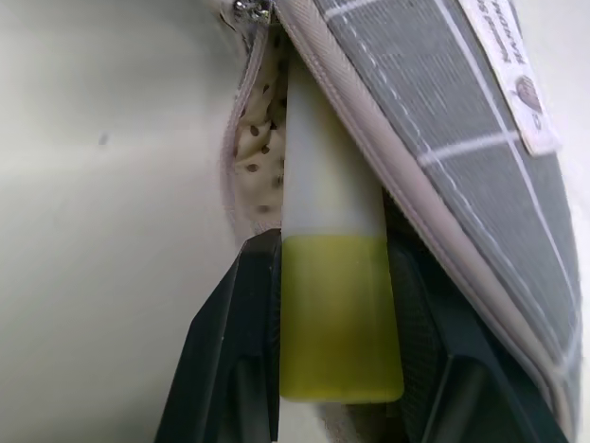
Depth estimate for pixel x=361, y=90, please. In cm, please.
6.7 centimeters
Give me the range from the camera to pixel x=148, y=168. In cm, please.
11.3 centimeters
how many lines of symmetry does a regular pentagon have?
A regular pentagon has five lines of symmetry.
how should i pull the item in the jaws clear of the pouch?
Keep a light, steady grip and draw it straight out along its length so it doesn't snag on the opening.
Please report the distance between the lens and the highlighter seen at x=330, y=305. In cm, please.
7.7 centimeters
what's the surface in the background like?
plain, pale, off-white surface
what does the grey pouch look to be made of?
It looks like woven fabric with stitched edging.
